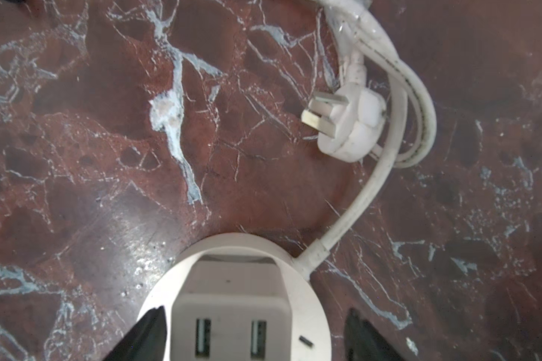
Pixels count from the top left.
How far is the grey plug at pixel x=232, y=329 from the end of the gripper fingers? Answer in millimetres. 16 millimetres
